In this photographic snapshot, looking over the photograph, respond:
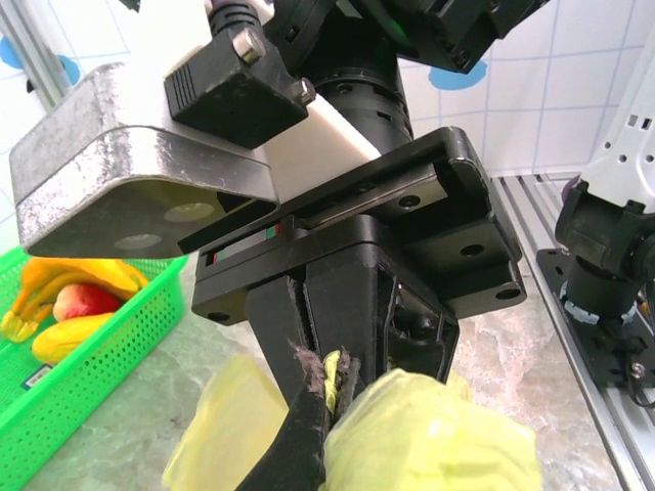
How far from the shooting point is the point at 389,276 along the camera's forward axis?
0.341 feet

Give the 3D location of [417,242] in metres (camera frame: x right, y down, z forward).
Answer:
(0.027, -0.001, 0.119)

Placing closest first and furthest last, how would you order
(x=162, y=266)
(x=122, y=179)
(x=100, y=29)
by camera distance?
1. (x=122, y=179)
2. (x=162, y=266)
3. (x=100, y=29)

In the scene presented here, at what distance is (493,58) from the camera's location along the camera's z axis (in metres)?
0.59

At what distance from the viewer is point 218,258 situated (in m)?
0.14

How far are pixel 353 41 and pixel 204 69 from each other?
11.2cm

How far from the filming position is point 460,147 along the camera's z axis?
0.331ft

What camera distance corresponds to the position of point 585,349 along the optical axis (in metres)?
0.39

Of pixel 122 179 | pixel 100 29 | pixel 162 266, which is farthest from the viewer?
pixel 100 29

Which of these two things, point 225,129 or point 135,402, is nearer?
point 225,129

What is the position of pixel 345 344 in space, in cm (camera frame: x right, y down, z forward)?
(0.5, 2.4, 9.9)

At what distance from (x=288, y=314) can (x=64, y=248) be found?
0.182 feet

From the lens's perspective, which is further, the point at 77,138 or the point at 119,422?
the point at 119,422

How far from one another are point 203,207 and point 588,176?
0.37 m

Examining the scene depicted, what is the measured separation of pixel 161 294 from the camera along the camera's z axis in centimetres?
46.1

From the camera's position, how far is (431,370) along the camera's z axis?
0.13 metres

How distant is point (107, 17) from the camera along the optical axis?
0.61 meters

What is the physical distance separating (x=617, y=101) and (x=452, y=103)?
246 mm

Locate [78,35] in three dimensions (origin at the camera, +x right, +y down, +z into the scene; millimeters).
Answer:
(-397, -339, 634)

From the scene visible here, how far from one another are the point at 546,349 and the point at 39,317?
2.033ft

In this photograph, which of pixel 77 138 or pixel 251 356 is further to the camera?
pixel 251 356

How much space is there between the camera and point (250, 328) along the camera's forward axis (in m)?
0.49
